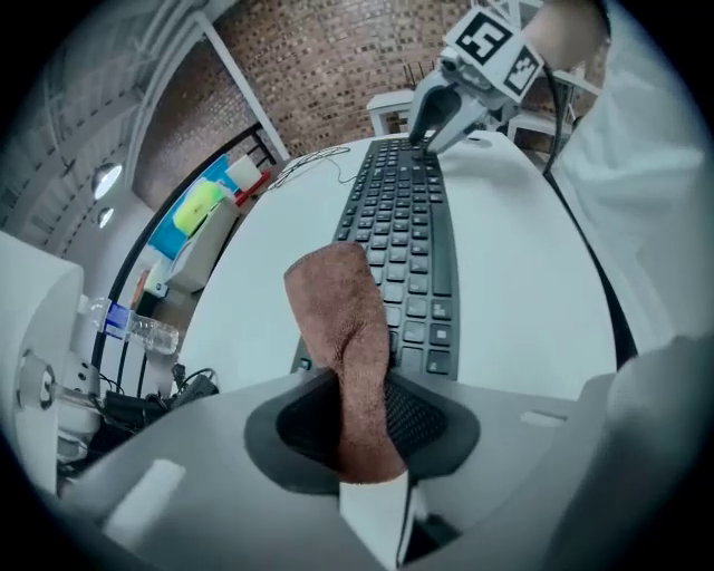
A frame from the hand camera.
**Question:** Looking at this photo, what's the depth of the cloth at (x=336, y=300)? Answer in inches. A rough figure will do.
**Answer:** 4 inches.

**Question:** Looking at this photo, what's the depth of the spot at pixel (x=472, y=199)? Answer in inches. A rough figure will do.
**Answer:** 7 inches.

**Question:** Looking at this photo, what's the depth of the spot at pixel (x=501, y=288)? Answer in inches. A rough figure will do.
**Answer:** 5 inches.

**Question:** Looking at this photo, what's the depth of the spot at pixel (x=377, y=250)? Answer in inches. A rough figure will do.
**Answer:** 6 inches.

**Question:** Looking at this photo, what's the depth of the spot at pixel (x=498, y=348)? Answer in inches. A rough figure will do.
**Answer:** 4 inches.

